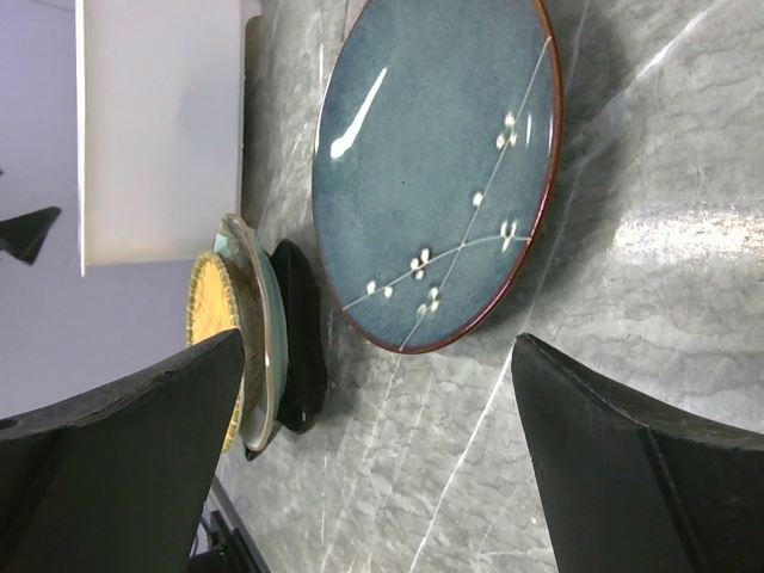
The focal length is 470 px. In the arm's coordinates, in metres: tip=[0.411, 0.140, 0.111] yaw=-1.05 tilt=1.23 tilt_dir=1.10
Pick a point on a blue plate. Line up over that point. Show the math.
Blue plate: pixel (442, 119)
Going straight down, the gripper lands at: (568, 330)
Offset right in the picture ≈ -0.068 m
Offset up in the picture ≈ 0.111 m
Picture right, in the arm's axes = (cos(yaw), sin(yaw)) = (cos(-1.05), sin(-1.05)) = (0.498, -0.867)
Picture up, in the arm's axes = (-sin(yaw), cos(yaw)) = (0.867, 0.498)
Move = offset right × picture right + offset up × picture up = -0.068 × (0.498, -0.867) + 0.111 × (0.867, 0.498) = (0.062, 0.114) m
Goal = tip + move = (0.411, 0.140) + (0.062, 0.114) = (0.473, 0.254) m
Length of the move = √(0.062² + 0.114²) = 0.130 m
Lined up before the move (within 0.02 m)? 0.130 ≥ 0.02, so no
